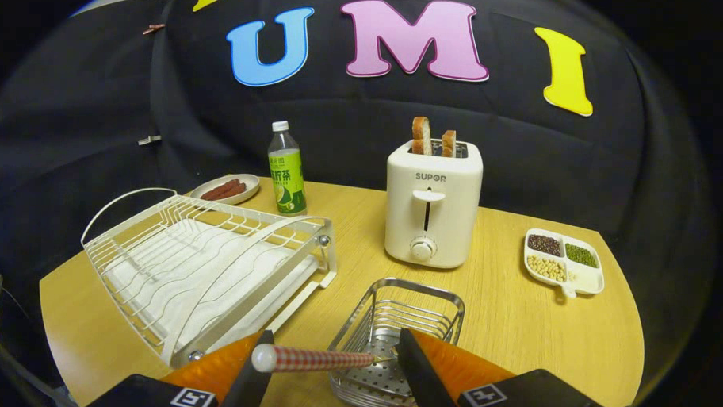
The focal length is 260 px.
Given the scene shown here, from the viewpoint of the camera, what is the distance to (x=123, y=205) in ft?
2.278

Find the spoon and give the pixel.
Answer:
(312, 359)

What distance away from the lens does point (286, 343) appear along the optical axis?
8.76 inches

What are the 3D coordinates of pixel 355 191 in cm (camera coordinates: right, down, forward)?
(-1.4, -3.4, 63.9)

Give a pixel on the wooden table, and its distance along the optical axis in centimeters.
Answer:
(539,335), 20.3 centimeters

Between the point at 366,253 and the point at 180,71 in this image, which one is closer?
the point at 366,253

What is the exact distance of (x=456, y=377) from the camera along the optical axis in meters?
0.078

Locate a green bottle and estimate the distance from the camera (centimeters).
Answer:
(285, 170), 44.8 centimeters

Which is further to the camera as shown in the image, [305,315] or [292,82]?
[292,82]

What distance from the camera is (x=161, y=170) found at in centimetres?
83.0

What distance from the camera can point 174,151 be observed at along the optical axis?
0.816 m

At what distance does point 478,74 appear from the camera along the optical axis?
0.496 metres

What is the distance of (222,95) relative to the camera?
2.322 ft

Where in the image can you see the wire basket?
[391, 337]

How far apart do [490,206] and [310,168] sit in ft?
1.665

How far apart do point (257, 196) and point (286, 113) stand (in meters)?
0.283

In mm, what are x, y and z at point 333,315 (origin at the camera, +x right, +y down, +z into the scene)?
(-30, 143, 265)

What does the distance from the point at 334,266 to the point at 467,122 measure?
484 millimetres

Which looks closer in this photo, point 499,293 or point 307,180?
point 499,293

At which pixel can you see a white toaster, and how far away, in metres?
(433, 205), 0.299 metres

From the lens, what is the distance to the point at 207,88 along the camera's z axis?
71.0cm

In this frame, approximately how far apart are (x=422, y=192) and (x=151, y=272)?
0.445 m

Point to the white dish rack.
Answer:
(206, 271)
